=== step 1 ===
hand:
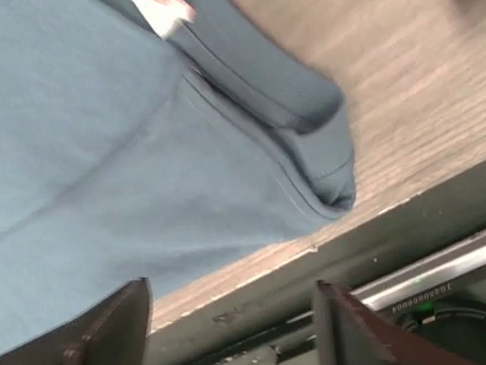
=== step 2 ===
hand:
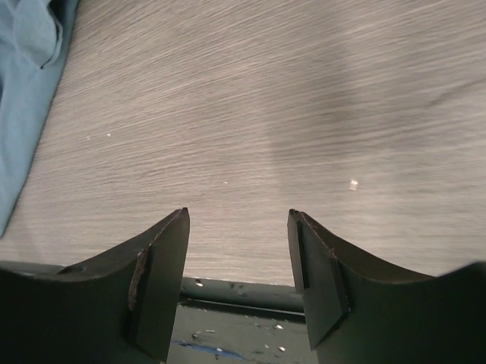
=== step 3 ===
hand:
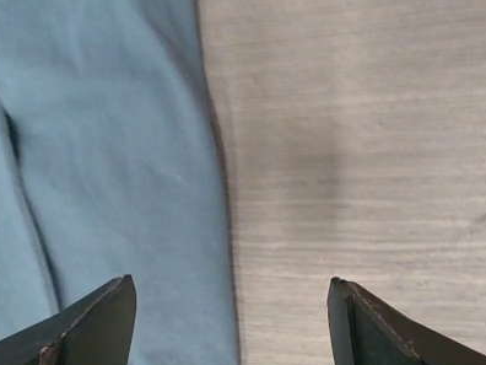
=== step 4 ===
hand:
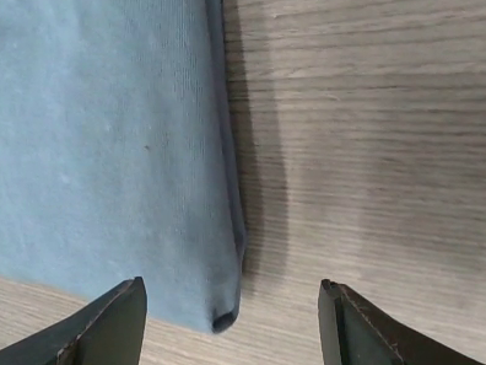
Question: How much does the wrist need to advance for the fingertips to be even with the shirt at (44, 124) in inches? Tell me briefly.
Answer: Around 3.1 inches forward.

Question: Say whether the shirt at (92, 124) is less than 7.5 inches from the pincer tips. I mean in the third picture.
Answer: Yes

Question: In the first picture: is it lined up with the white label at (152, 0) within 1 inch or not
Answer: No

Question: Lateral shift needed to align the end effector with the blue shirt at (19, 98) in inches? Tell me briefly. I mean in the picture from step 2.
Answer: For the blue shirt at (19, 98): 10.7 inches to the left.

